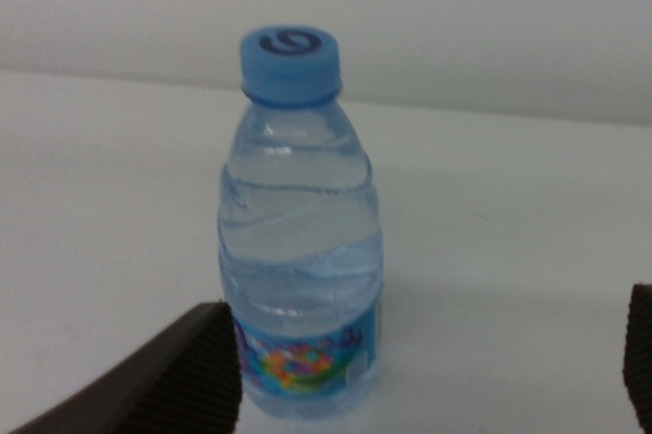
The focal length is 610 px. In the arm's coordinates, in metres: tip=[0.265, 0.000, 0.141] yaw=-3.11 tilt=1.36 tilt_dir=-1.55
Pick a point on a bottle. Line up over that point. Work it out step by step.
Bottle: pixel (298, 205)
Going straight down, the gripper lands: below the image
Offset right in the image ≈ -0.042 m
Offset up in the image ≈ 0.092 m
Image right, in the arm's axes = (cos(yaw), sin(yaw)) = (cos(-3.11), sin(-3.11)) = (-1.000, -0.032)
Image up, in the arm's axes = (-sin(yaw), cos(yaw)) = (0.032, -1.000)
Move = offset right * image right + offset up * image up = -0.042 * (-1.000, -0.032) + 0.092 * (0.032, -1.000) = (0.045, -0.091) m
New position = tip + move = (0.265, 0.000) + (0.045, -0.091) = (0.310, -0.091) m
Distance to move = sqrt(0.045^2 + (-0.091)^2) = 0.102 m
Lined up before the move (within 0.02 m)? 0.102 >= 0.02, so no
